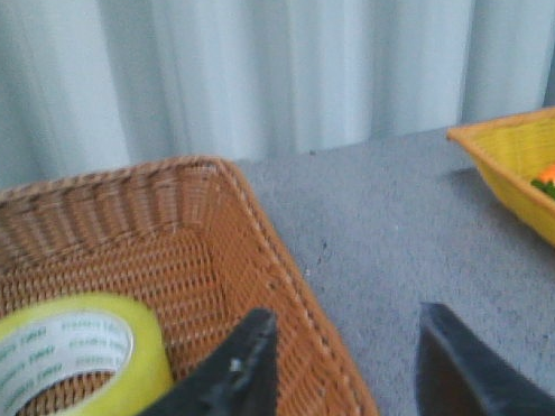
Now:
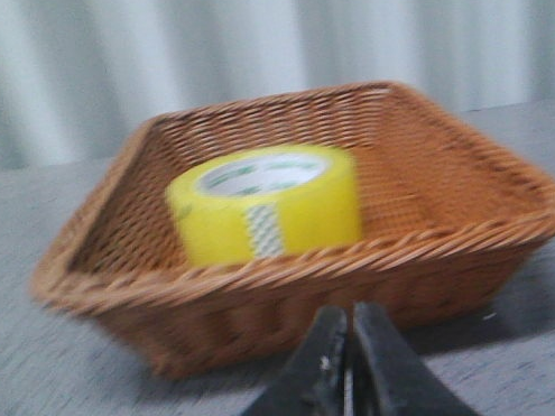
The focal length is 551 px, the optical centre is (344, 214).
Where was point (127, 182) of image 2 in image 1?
out of view
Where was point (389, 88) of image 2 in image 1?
[215, 165]
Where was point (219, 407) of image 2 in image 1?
out of view
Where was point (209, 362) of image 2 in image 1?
out of view
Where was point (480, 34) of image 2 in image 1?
[315, 69]
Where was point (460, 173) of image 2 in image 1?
[284, 324]
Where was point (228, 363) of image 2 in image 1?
out of view
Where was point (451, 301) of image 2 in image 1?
out of view
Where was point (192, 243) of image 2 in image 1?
out of view
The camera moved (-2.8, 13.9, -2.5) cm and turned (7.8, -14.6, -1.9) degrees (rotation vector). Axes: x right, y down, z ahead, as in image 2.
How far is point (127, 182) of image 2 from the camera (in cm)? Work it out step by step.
In image 1: out of view, so can't triangulate
Estimated depth ≈ 35.6 cm
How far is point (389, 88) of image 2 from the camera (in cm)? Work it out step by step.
In image 1: (215, 165)
Lens distortion: small
Without the rotation = (215, 165) rotated by (-7.8, 14.6, 1.9) degrees = (358, 239)
Shift in y = 239 - 88 = 151 px
Pixels from centre = 239 - 214 = 25 px
Depth = (focal length × move down - pixels from centre × move ahead) / shift = (551 × 13.9 - 25 × (-2.5)) / 151 = (7658.9 - (-62.5)) / 151 = 7721.4 / 151 = 51.1 cm
